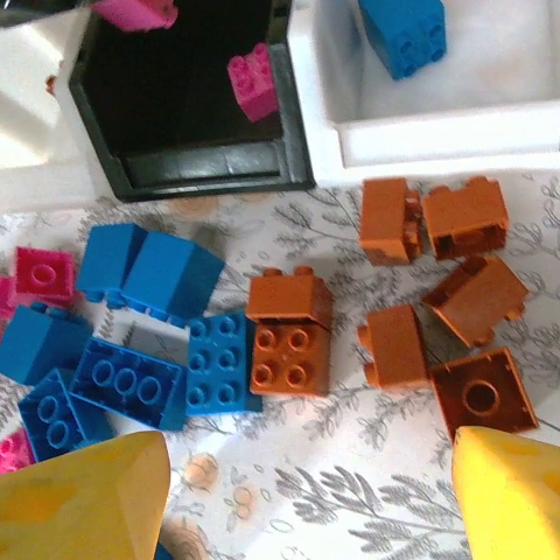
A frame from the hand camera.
In this wrist-camera shot, is the magenta brick at <249, 70> to the right or the left of the blue brick at <43, 338>?
(A) left (B) right
B
In camera terms, the target is the blue brick at <43, 338>: what left/right, up/down and forward/back move should the brown-orange plastic brick at <467, 218> make to get there?
(A) right by 20.8cm, down by 5.7cm, forward by 6.0cm (B) left by 20.8cm, up by 5.7cm, forward by 6.0cm (C) left by 20.8cm, down by 5.7cm, forward by 6.0cm (D) right by 20.8cm, up by 5.7cm, forward by 6.0cm
C
Image-space vertical direction needed to move the blue brick at <43, 338> onto the magenta brick at <249, 70>: up or down?
(A) up (B) down
A
